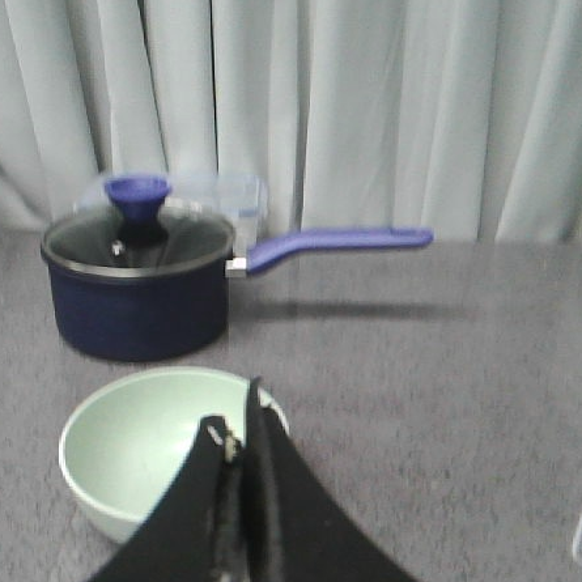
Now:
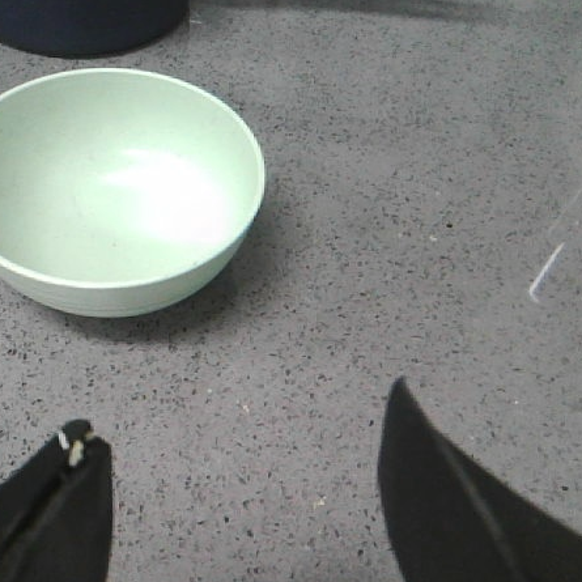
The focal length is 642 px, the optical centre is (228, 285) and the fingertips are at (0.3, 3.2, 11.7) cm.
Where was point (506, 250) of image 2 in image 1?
[497, 493]
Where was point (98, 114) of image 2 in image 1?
[165, 401]
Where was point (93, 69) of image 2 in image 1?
[162, 370]
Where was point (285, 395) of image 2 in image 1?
out of view
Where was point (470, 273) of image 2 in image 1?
[468, 513]
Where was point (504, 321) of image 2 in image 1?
[501, 550]
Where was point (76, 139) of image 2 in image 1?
[148, 421]
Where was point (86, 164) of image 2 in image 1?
[155, 439]
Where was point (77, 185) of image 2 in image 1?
[148, 455]
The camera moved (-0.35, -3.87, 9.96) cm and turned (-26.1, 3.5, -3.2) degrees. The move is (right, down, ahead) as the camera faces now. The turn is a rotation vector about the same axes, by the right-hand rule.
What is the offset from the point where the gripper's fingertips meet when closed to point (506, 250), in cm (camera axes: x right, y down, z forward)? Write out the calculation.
In image 1: (497, 493)
Lens distortion: small
Without the rotation = (497, 493) rotated by (26.1, -3.5, 3.2) degrees = (438, 205)
Shift in x = 438 - 506 = -68 px
Pixels from centre = 438 - 228 = 210 px
Depth = (focal length * move right - pixels from centre * move ahead) / shift = (642 * (-0.35) - 210 * 9.96) / (-68) = (-224.7 - 2091.6) / (-68) = -2316.3 / (-68) = 34.1 cm
Right of the camera ≈ 14.6 cm
Down from the camera ≈ -1.9 cm
Offset = (right, down, depth) - fingertips = (14.6, -1.9, 34.1) - (0.3, 3.2, 11.7) = (14.3, -5.1, 22.4) cm
Would the fingertips close on that exact spot? no
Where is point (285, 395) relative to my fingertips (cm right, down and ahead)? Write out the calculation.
In image 1: out of view, so can't triangulate
Depth ≈ 27.6 cm
Right of the camera = (x - centre x) * depth / focal length = (285 - 228) * 27.6 / 642 = 2.5 cm
Down from the camera = (y - centre y) * depth / focal length = (395 - 285) * 27.6 / 642 = 4.7 cm
Offset = (right, down, depth) - fingertips = (2.5, 4.7, 27.6) - (0.3, 3.2, 11.7) = (2.2, 1.5, 15.9) cm
Would the fingertips close on that exact spot? no
